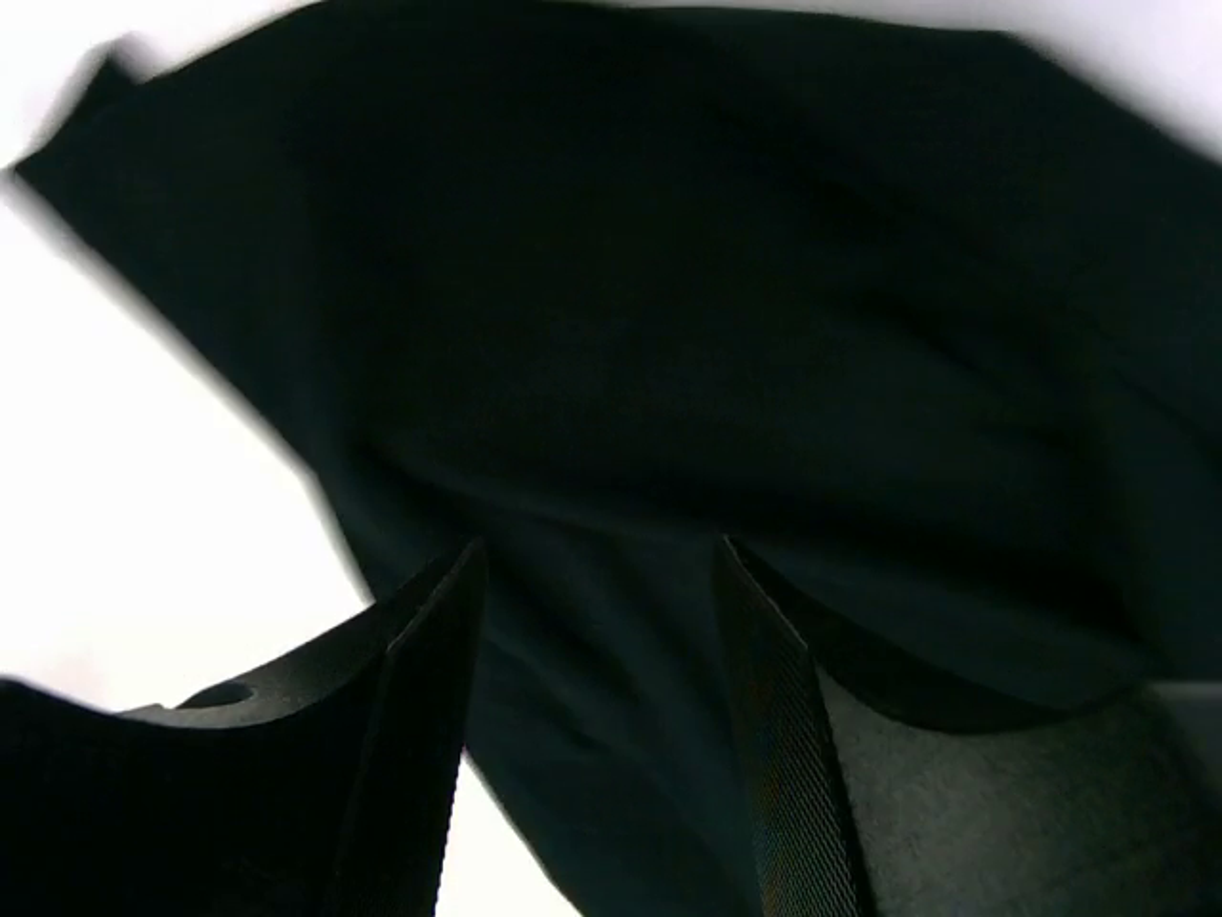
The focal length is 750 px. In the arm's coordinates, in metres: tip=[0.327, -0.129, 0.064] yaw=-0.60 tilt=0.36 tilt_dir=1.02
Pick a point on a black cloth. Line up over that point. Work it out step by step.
Black cloth: at (587, 287)
Spot straight below the gripper: (601, 444)
Offset right in the image ≈ -0.004 m
Offset up in the image ≈ 0.041 m
Image right, in the arm's axes = (cos(yaw), sin(yaw)) = (cos(-0.60), sin(-0.60)) = (0.825, -0.565)
Image up, in the arm's axes = (-sin(yaw), cos(yaw)) = (0.565, 0.825)
Move = offset right · image right + offset up · image up = -0.004 · (0.825, -0.565) + 0.041 · (0.565, 0.825) = (0.020, 0.036) m
Target = tip + move = (0.327, -0.129) + (0.020, 0.036) = (0.347, -0.093) m
Distance to move = √(0.020² + 0.036²) = 0.041 m
Lined up to begin with (within 0.02 m)? 0.041 ≥ 0.02, so no
